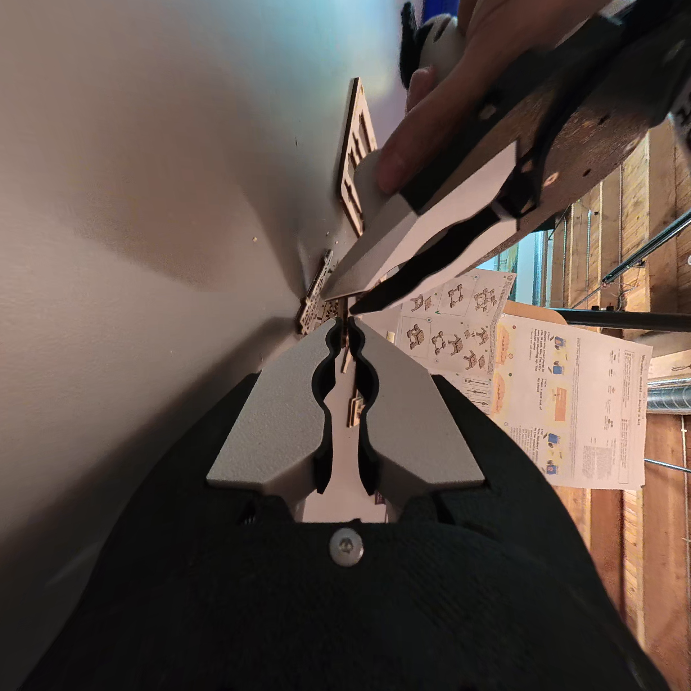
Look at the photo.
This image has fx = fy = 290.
<question>Using depth, how far is the spot at pixel (242,270) from the spot at pixel (482,142)? Measure in millimeters. Just the number.</question>
<answer>95</answer>
<question>Using depth, how far is the spot at pixel (336,220) from the spot at pixel (690,386)? Measure in millimeters. Just the number.</question>
<answer>3650</answer>
<question>Using depth, how far is the spot at pixel (415,643) from the spot at pixel (601,63)? Measure in millimeters. Just the number.</question>
<answer>157</answer>
<question>Say whether the spot at pixel (415,643) is located less than 70 mm from the camera that shot this.</question>
<answer>yes</answer>
<question>What depth does the camera see the spot at pixel (601,63) at? Measure in millimeters. Just the number.</question>
<answer>92</answer>
<question>Please report the distance between the lens and the spot at pixel (149,72). Measure in millimeters. Just the number.</question>
<answer>71</answer>
